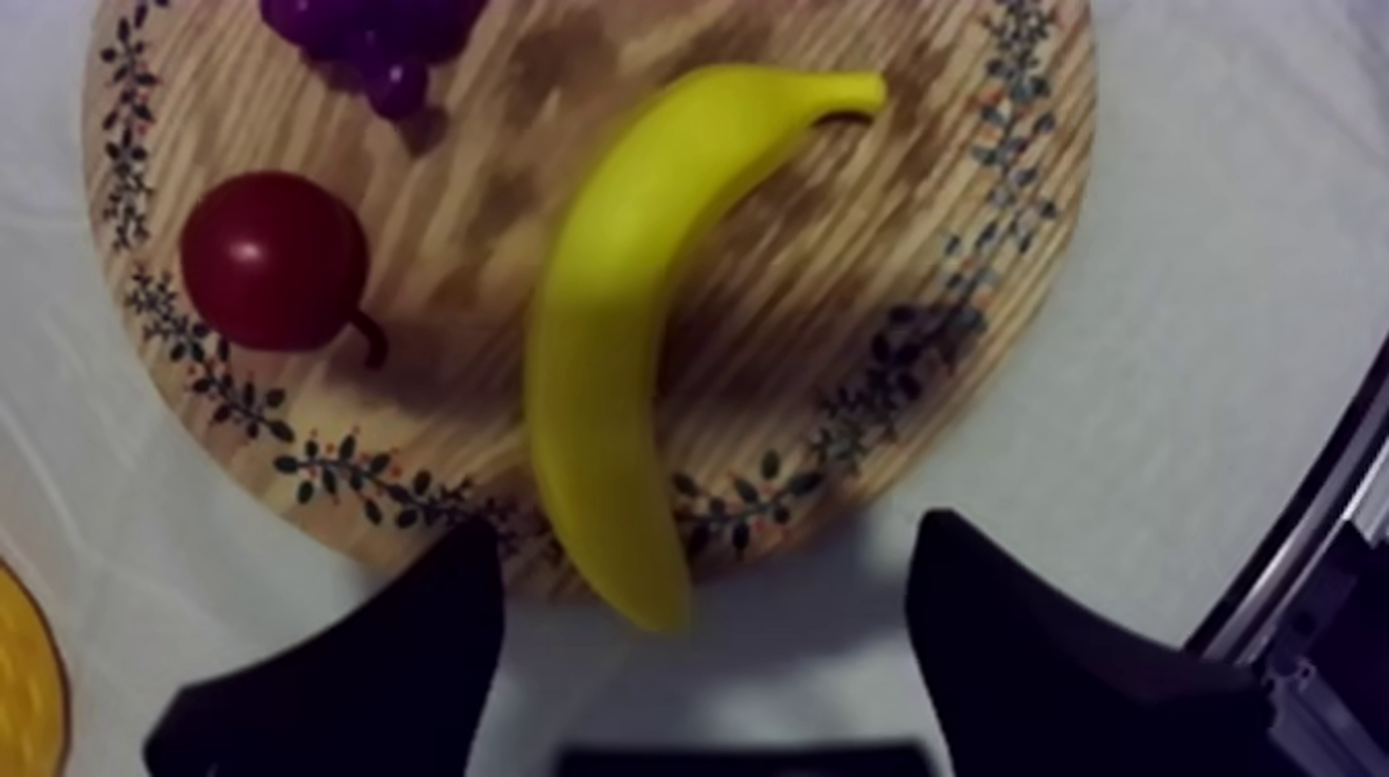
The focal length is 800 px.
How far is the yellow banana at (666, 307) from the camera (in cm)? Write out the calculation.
Real span ≈ 13.3 cm
Endpoints: (569, 557), (761, 66)
Apparent span = √((761 − 569)² + (557 − 66)²) = 527 px
Distance = focal length × real span ÷ apparent span = 800 × 13.3 ÷ 527 = 20.2 cm
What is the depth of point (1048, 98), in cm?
20.4
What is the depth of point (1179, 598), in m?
0.234
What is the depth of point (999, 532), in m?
0.233
